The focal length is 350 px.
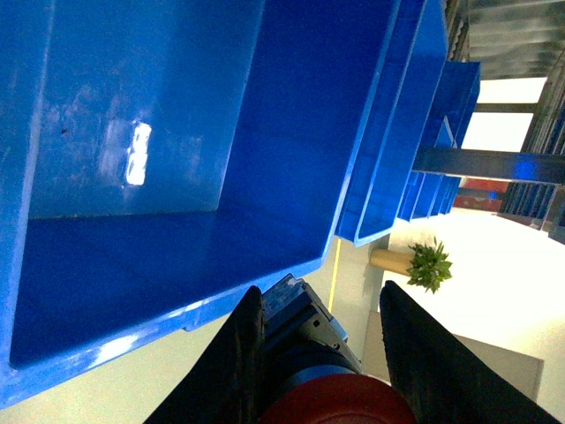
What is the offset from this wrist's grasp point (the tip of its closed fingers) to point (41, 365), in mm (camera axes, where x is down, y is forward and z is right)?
(42, 48, -112)

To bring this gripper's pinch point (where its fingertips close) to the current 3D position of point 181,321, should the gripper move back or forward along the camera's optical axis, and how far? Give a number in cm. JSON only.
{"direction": "forward", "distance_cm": 12.7}

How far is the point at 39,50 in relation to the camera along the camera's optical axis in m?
0.113

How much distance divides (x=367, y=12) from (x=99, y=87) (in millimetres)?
289

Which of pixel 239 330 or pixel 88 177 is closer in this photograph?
pixel 239 330

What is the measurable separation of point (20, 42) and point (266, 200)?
359mm

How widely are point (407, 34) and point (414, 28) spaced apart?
0.011 metres

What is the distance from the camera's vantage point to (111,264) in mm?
261

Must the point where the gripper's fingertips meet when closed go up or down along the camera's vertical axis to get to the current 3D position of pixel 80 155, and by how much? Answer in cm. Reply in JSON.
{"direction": "up", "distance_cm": 7.7}

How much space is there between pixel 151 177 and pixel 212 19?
19.1 centimetres

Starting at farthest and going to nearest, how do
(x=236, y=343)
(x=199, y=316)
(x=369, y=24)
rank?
(x=369, y=24), (x=199, y=316), (x=236, y=343)

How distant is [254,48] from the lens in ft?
1.510

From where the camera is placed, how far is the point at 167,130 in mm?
386

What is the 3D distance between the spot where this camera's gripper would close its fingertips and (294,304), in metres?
0.016

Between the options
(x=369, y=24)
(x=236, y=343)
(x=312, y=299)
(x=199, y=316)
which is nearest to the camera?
(x=236, y=343)

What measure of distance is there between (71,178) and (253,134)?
0.228 m

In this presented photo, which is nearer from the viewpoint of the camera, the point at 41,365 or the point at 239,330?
the point at 239,330

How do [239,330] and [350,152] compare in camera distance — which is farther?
[350,152]

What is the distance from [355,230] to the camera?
55.7 centimetres

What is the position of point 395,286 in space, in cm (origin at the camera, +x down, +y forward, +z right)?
(1.8, 9.1, 2.9)

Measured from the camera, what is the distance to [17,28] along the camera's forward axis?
0.351 feet

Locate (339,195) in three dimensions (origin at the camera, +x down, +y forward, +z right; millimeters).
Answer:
(-25, 412, 67)

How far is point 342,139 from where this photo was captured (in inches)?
16.23

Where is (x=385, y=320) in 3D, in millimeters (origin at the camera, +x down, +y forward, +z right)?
(25, 85, 25)

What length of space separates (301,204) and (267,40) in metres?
0.216

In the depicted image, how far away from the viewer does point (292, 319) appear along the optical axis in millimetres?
110

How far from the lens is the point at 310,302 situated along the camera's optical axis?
0.116 metres
